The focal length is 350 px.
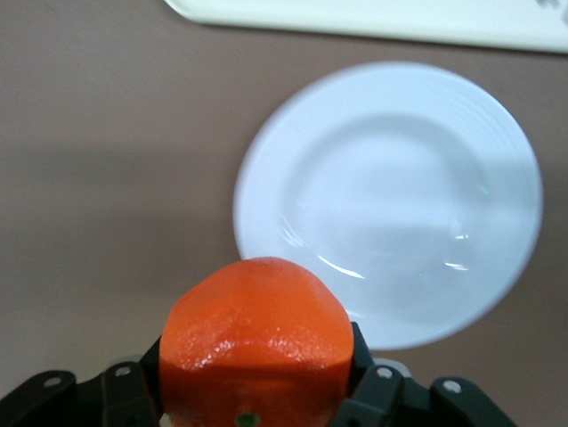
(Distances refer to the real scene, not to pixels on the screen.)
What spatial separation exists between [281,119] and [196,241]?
13.3cm

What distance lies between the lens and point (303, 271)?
0.136 meters

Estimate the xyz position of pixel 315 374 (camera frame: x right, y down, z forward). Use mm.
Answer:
(10, 51, 109)

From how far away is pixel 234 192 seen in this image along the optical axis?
28.8 cm

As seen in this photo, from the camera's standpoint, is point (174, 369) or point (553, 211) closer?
point (174, 369)

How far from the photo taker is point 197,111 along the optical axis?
0.270 m

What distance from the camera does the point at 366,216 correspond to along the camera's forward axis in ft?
0.918

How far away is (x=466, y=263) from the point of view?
275 mm

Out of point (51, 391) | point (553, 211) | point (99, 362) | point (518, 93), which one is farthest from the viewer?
point (99, 362)

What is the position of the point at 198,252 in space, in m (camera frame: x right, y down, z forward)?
(-0.076, 0.035, 0.306)

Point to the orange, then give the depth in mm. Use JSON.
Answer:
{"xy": [258, 333], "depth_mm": 108}

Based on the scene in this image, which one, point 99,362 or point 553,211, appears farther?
point 99,362

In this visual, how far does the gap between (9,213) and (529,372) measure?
498 millimetres

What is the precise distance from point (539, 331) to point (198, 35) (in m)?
0.378

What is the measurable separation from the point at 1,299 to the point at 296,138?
0.330 meters

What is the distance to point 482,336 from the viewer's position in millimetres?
310

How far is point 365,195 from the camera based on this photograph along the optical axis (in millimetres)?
275

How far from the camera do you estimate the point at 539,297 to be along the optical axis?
0.294 meters
